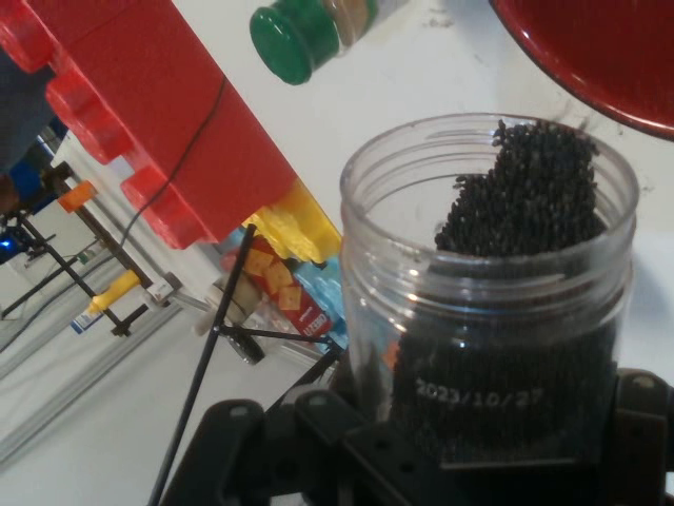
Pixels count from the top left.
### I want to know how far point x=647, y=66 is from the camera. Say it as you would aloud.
twenty-two centimetres

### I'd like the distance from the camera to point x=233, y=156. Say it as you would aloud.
eighty-six centimetres

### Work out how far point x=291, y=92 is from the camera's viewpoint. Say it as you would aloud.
fifty-three centimetres

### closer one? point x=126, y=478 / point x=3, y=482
point x=126, y=478

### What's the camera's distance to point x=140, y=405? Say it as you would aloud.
two hundred thirty centimetres

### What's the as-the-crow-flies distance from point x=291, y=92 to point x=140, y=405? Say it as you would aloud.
two hundred two centimetres

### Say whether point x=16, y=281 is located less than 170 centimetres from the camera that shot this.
no

